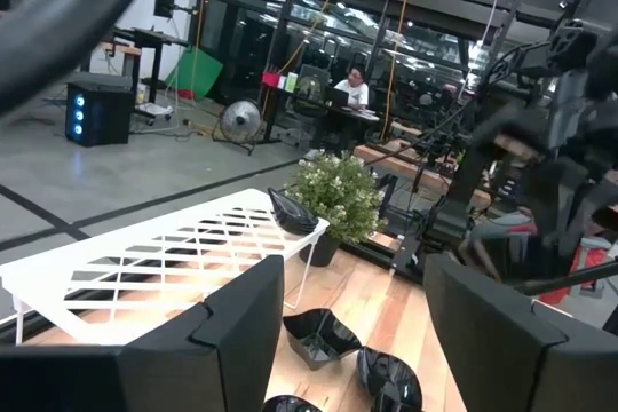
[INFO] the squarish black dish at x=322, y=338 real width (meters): 0.077
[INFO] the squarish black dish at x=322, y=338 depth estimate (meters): 0.497
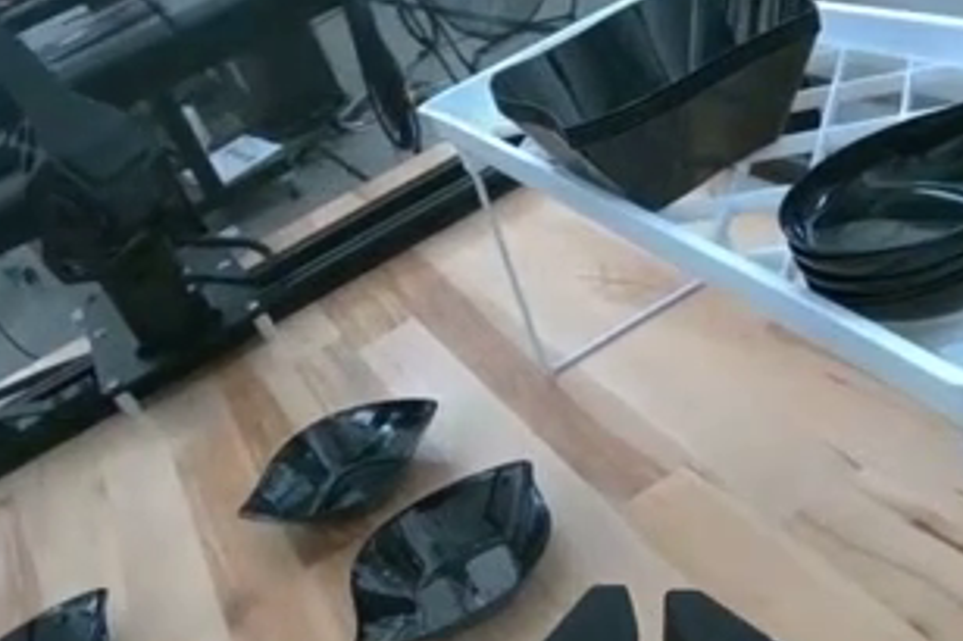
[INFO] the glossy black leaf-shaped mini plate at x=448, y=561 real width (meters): 0.088
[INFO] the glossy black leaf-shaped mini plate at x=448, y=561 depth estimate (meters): 0.424
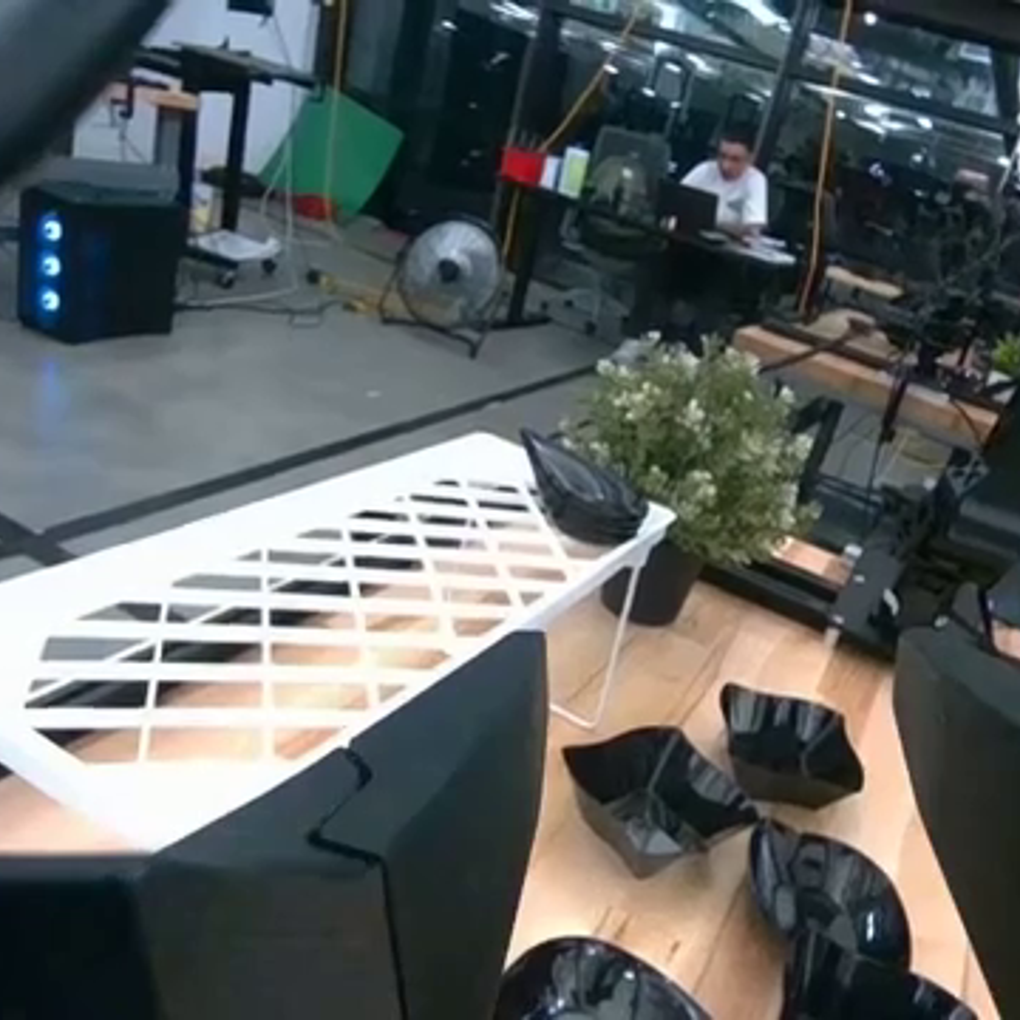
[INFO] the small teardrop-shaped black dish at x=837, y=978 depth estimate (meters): 0.408
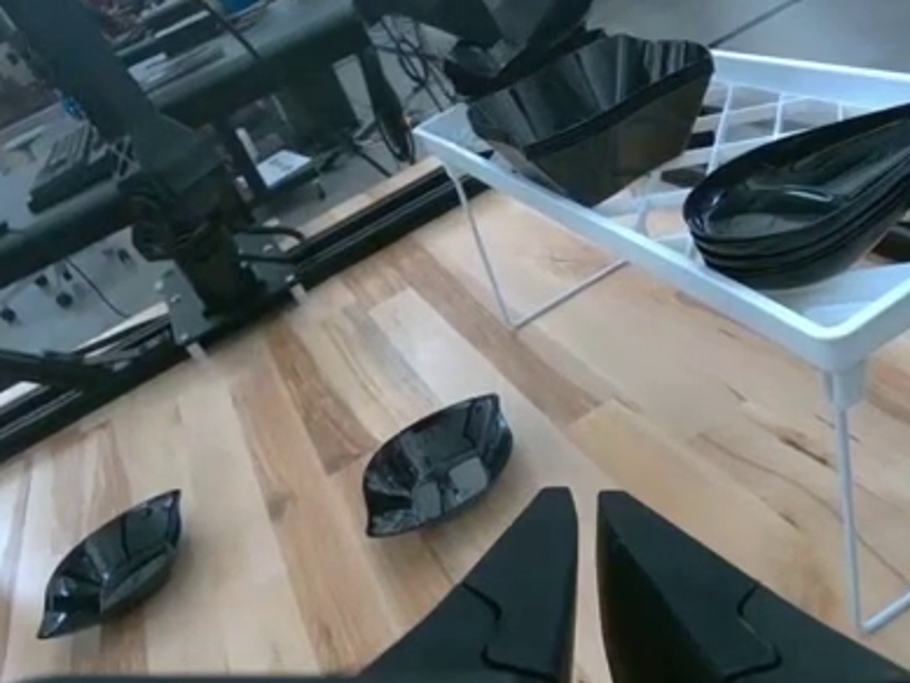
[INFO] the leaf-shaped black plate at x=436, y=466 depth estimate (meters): 0.425
